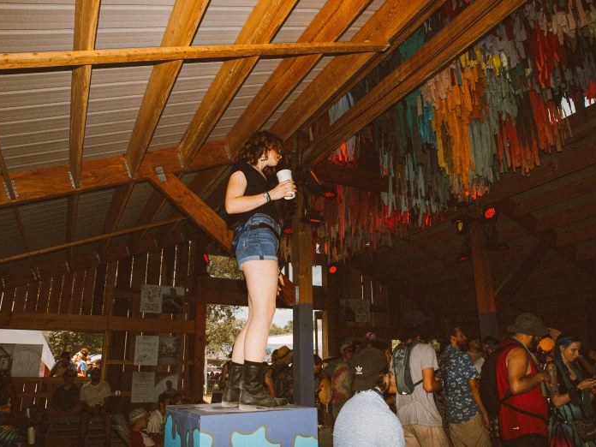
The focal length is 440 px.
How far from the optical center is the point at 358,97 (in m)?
4.54

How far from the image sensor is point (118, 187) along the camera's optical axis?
586cm

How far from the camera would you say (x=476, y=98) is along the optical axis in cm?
390

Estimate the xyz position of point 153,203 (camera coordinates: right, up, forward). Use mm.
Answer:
(-2242, 313, 6927)

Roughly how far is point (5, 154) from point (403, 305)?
12.2 m

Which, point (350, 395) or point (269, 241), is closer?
point (269, 241)

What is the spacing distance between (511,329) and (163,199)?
506cm

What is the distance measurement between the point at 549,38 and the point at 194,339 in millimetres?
9244

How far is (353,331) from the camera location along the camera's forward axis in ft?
42.4

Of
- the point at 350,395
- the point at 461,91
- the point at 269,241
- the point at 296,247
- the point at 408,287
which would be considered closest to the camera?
the point at 269,241

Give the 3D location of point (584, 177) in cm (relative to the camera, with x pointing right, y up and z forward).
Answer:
(529, 85, 812)

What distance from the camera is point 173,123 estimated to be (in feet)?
13.9

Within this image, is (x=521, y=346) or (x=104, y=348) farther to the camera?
(x=104, y=348)

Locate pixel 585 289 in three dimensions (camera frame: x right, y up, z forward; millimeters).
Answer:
(6753, -1539, 10345)

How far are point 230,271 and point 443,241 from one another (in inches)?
321

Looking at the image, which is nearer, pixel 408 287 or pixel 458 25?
pixel 458 25

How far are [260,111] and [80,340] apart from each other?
15354mm

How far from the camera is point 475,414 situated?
346 centimetres

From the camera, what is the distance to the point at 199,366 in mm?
10217

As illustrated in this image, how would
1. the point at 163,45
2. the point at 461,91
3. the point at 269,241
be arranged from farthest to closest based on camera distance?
the point at 461,91 > the point at 163,45 > the point at 269,241

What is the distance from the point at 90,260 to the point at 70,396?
2.94 metres

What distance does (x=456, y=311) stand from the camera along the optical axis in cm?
1363

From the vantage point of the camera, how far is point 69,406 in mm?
8030
